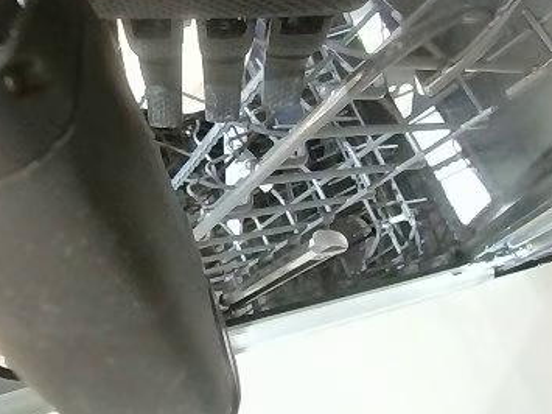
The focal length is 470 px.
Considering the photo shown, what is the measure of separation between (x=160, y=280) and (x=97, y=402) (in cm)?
2.6

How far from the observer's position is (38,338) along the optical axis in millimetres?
60

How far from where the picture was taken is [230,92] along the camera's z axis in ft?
0.479

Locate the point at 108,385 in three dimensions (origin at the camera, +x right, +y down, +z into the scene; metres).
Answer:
(-0.026, 0.028, 0.071)

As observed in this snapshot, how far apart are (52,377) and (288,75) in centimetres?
10.2

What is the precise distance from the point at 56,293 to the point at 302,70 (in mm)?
104

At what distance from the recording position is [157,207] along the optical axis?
6.4 cm

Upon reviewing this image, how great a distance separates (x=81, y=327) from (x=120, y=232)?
0.051ft

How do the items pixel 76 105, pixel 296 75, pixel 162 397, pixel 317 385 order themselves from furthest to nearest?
pixel 317 385 → pixel 296 75 → pixel 162 397 → pixel 76 105

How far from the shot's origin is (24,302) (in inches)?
2.19

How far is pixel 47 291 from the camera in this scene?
0.056 m

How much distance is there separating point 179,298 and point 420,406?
0.442 m

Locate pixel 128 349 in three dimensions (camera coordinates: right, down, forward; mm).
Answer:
(-22, 22, 68)

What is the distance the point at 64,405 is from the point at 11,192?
0.045 meters

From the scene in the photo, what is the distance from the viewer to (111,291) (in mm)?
60

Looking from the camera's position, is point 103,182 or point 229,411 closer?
point 103,182

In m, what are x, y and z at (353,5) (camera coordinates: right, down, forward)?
(0.011, -0.030, 0.075)

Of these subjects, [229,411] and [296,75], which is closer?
[229,411]

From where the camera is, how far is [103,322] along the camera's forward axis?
0.206ft

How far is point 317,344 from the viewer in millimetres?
420

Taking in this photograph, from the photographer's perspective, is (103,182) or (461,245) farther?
(461,245)

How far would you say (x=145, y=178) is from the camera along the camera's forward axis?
0.061m

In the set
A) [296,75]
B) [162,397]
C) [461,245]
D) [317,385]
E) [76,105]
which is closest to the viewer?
[76,105]
